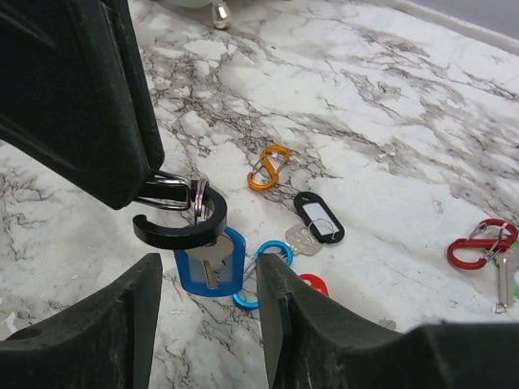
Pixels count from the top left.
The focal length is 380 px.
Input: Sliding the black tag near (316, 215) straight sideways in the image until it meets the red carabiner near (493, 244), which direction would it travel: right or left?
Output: right
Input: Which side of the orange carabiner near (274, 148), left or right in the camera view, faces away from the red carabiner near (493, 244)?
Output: left
